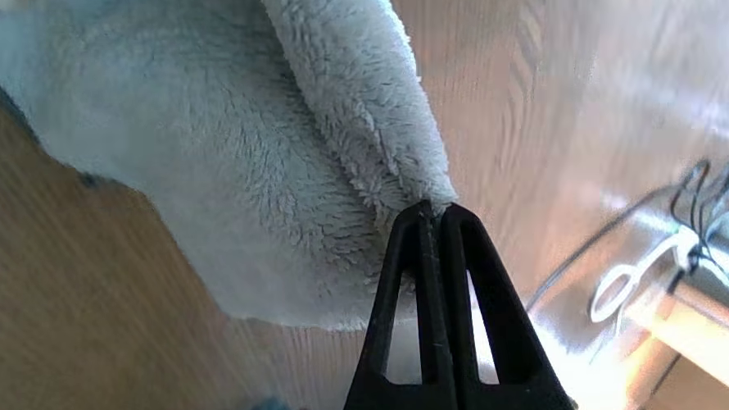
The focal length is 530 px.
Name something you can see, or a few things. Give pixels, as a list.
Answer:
- cloth [218, 159]

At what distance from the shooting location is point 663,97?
670mm

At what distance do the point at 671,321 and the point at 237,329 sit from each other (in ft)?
4.906

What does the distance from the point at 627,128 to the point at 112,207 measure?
591mm

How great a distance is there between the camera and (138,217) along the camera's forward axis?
27.3 cm

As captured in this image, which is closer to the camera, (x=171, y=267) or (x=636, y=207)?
(x=171, y=267)

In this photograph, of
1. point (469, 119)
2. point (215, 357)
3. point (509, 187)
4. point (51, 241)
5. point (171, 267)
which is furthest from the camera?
point (509, 187)

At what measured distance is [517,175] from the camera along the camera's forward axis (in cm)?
51.8

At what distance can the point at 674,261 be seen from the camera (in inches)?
47.06

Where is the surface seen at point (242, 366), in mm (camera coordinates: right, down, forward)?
(-88, 117, 382)

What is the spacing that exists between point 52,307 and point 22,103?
109 mm

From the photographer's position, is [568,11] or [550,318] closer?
[568,11]

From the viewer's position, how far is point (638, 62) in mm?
572

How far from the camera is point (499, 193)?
51.1cm

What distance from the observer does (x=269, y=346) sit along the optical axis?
39.4 cm

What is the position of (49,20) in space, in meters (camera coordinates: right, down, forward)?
(-0.109, -0.064, 0.195)

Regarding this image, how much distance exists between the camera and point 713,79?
2.506 ft

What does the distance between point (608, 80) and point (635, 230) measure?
1.406ft
